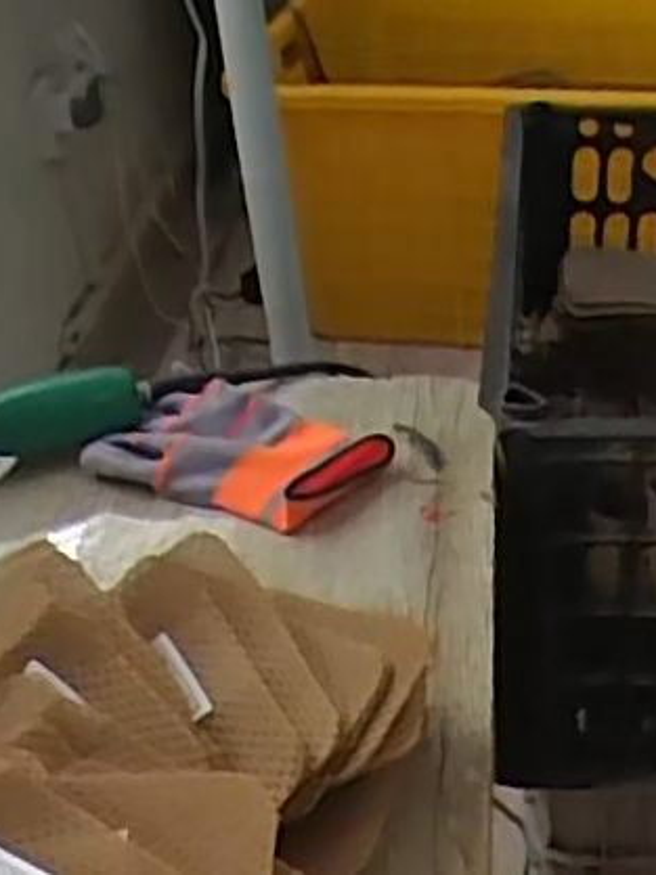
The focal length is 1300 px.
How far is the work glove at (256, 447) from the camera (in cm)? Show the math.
Edge pixels: (79, 462), (394, 443)
True size ≈ 16.5 cm
Apparent size = √((394 − 79)² + (462 − 443)²) = 316 px
Distance from the camera = focal length × true size / apparent size = 1300 × 16.5 / 316 = 67.9 cm
